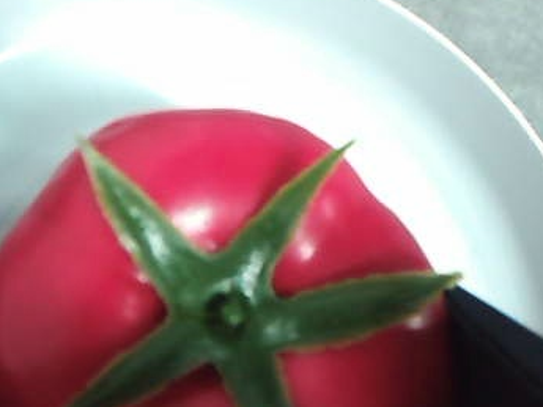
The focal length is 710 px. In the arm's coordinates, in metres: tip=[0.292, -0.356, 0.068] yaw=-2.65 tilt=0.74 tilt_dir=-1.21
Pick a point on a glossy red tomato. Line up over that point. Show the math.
Glossy red tomato: at (62, 300)
Going straight down, the gripper lands at: (217, 299)
Gap right in the picture ≈ -0.023 m
Gap up in the picture ≈ -0.005 m
Picture right, in the arm's axes = (cos(yaw), sin(yaw)) = (cos(-2.65), sin(-2.65)) = (-0.882, -0.472)
Picture up, in the arm's axes = (-sin(yaw), cos(yaw)) = (0.472, -0.882)
Move = gap right * picture right + gap up * picture up = -0.023 * (-0.882, -0.472) + (-0.005) * (0.472, -0.882) = (0.018, 0.015) m
Target = tip + move = (0.292, -0.356) + (0.018, 0.015) = (0.310, -0.341) m
Distance to move = sqrt(0.018^2 + 0.015^2) = 0.023 m
Already lined up (within 0.02 m)? 0.023 >= 0.02, so no
